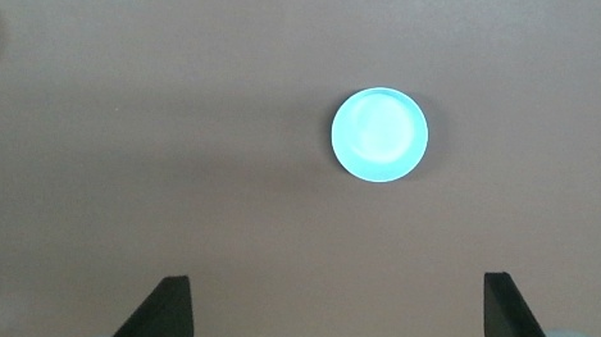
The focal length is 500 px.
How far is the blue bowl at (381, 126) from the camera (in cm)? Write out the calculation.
True size ~ 12.1 cm
Edge pixels: (332, 134), (427, 134)
Size in the image = 427 - 332 = 95 px
Depth = focal length * true size / size in the image = 500 * 12.1 / 95 = 63.7 cm
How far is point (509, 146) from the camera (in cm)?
66.3
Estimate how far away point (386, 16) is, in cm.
64.1
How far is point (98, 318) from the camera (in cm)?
70.2
